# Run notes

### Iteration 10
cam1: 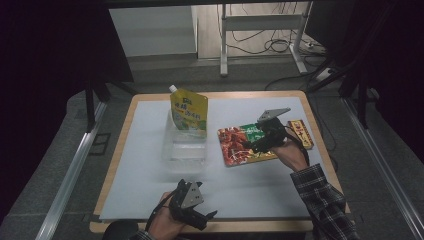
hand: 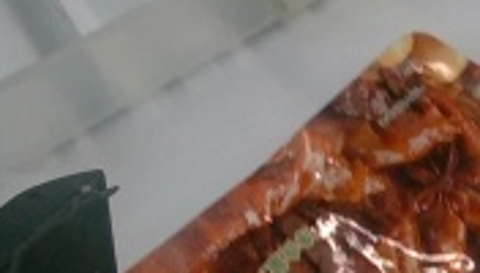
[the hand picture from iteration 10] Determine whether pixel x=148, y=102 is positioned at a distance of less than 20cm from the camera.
Nope.

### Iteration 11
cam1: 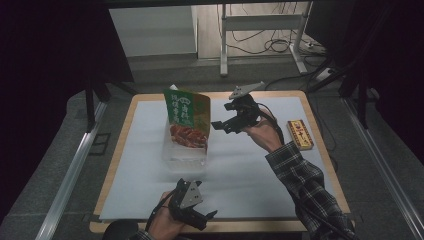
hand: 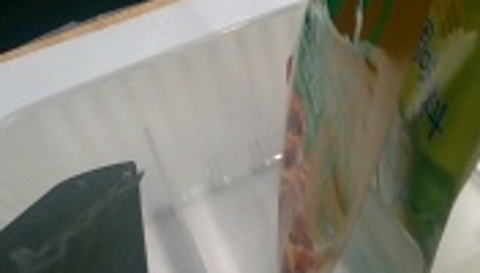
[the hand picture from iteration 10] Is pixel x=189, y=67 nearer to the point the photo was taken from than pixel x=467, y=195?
Nope.
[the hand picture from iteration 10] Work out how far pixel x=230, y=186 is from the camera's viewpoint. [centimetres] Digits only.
22.8

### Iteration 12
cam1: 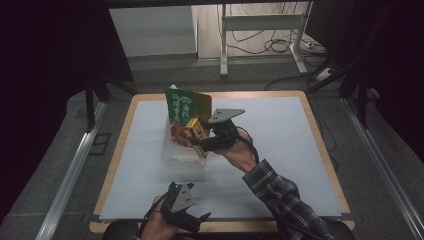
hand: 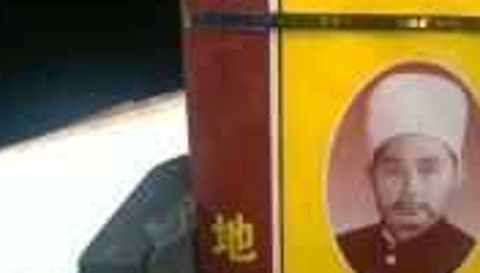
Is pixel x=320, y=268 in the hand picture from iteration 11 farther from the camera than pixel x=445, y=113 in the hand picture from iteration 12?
Yep.
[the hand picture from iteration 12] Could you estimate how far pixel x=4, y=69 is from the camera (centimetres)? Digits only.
118.7
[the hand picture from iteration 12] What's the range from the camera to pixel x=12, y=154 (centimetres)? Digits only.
41.1
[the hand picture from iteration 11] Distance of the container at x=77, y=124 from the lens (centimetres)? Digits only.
29.1
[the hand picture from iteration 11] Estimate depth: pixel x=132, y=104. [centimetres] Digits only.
29.5
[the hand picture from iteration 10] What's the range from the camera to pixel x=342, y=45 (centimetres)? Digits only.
25.9
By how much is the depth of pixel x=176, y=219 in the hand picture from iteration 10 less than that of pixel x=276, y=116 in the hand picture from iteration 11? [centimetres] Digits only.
10.7
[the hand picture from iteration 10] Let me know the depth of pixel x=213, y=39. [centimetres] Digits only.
25.3
